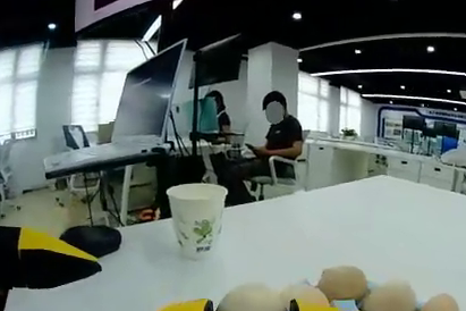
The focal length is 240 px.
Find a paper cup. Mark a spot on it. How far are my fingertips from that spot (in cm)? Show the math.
Where the fingertips would meet: at (271, 287), depth ≈ 12.8 cm
Paper cup: at (197, 203), depth ≈ 25.3 cm
Ahead = object depth - fingertip depth = 25.3 - 12.8 = 12.5 cm
Right of the fingertips ≈ -6.9 cm
Down from the fingertips ≈ -4.0 cm
Straight-line distance = √(ahead² + right² + down²) = √(12.5² + (-6.9)² + (-4.0)²) = 14.8 cm
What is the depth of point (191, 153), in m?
1.745
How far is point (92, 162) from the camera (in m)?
0.359
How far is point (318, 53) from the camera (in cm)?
460.9
